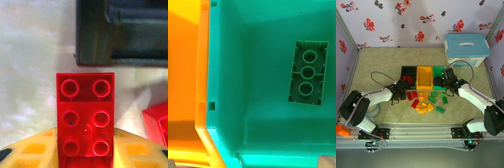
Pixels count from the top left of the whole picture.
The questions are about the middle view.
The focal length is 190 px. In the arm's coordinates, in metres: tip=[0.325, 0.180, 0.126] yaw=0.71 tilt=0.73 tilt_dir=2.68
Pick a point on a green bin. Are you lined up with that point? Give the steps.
Green bin: at (232, 74)
Spot straight below the gripper: (273, 154)
Error right in the image ≈ -0.034 m
Error up in the image ≈ 0.073 m
Image right, in the arm's axes = (cos(yaw), sin(yaw)) = (cos(0.71), sin(0.71)) = (0.758, 0.652)
Image up, in the arm's axes = (-sin(yaw), cos(yaw)) = (-0.652, 0.758)
Move = error right × image right + error up × image up = -0.034 × (0.758, 0.652) + 0.073 × (-0.652, 0.758) = (-0.073, 0.033) m
New position = tip + move = (0.325, 0.180) + (-0.073, 0.033) = (0.252, 0.213) m
Length of the move = √((-0.073)² + 0.033²) = 0.080 m
Lined up (within 0.02 m)? 0.080 ≥ 0.02, so no
